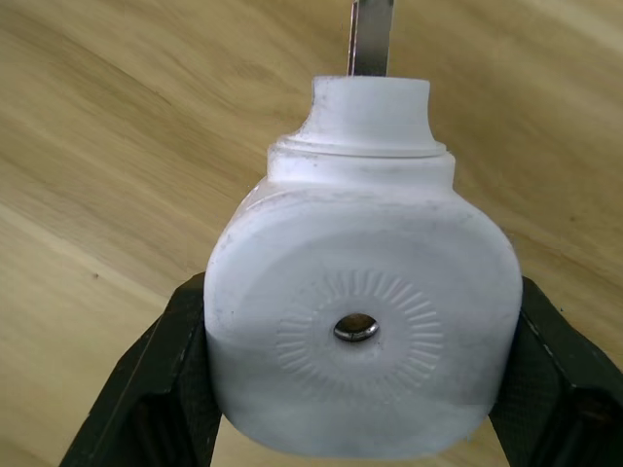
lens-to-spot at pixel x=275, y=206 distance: 63 millimetres
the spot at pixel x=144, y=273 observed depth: 125 millimetres
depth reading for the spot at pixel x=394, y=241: 63 millimetres
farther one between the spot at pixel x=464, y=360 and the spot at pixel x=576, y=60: the spot at pixel x=576, y=60
